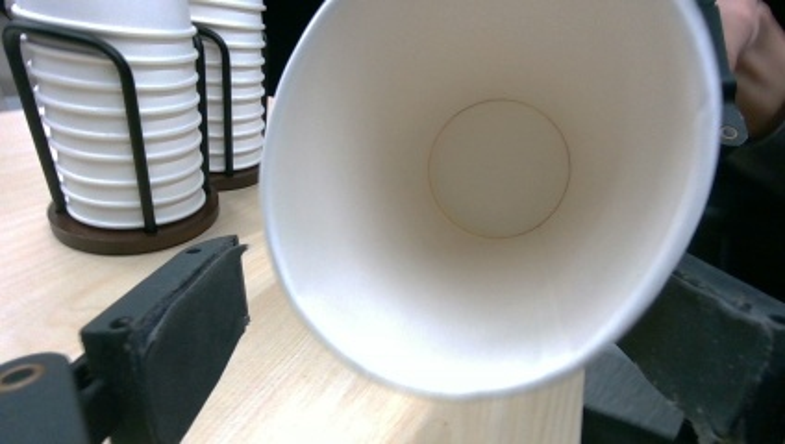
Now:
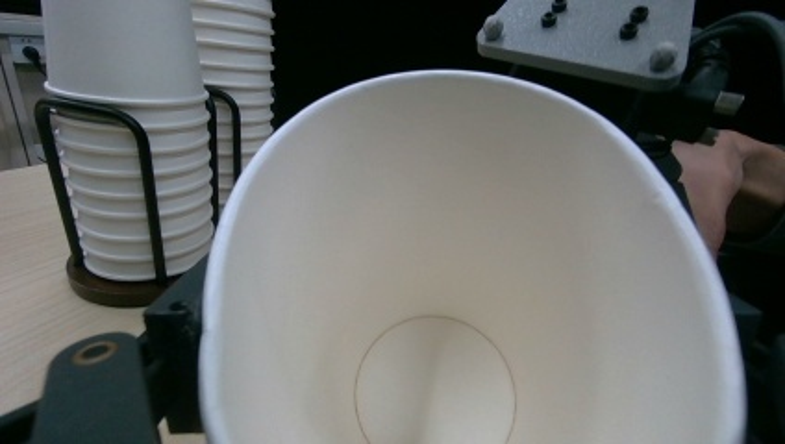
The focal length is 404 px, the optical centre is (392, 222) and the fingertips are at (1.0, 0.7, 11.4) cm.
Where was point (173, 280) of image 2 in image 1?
[163, 228]
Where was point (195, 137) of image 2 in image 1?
[183, 76]
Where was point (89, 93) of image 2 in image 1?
[64, 17]
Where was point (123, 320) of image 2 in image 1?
[110, 269]
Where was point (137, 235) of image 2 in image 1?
[123, 180]
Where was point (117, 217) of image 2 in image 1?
[100, 159]
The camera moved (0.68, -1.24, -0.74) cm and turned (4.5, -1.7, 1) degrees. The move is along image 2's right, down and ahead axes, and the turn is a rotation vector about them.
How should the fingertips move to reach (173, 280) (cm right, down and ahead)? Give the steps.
Match in image 1: (163, 228)
Lens distortion: small
Without the rotation = (163, 228) rotated by (-4.5, 1.7, -1) degrees = (178, 263)
Disparity in y = 263 − 280 = -17 px
Pixels from centre = 263 − 222 = 41 px
Depth = (focal length × move down − pixels from centre × move ahead) / disparity = (404 × (-1.24) − 41 × (-0.74)) / (-17) = (-500.96 − (-30.34)) / (-17) = -470.62 / (-17) = 27.7 cm
Right of the camera ≈ -15.2 cm
Down from the camera ≈ 4.0 cm
From the fingertips = (right, down, depth) − fingertips = (-15.2, 4.0, 27.7) − (1.0, 0.7, 11.4) = (-16.2, 3.3, 16.3) cm
Between the fingers? no
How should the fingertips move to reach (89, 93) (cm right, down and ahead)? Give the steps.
Match in image 1: (64, 17)
Lens distortion: small
Without the rotation = (64, 17) rotated by (-4.5, 1.7, -1) degrees = (91, 65)
Disparity in y = 65 − 93 = -28 px
Pixels from centre = 65 − 222 = -157 px
Depth = (focal length × move down − pixels from centre × move ahead) / disparity = (404 × (-1.24) − (-157) × (-0.74)) / (-28) = (-500.96 − 116.18) / (-28) = -617.14 / (-28) = 22.0 cm
Right of the camera ≈ -16.7 cm
Down from the camera ≈ -7.1 cm
From the fingertips = (right, down, depth) − fingertips = (-16.7, -7.1, 22.0) − (1.0, 0.7, 11.4) = (-17.7, -7.8, 10.6) cm
Between the fingers? no
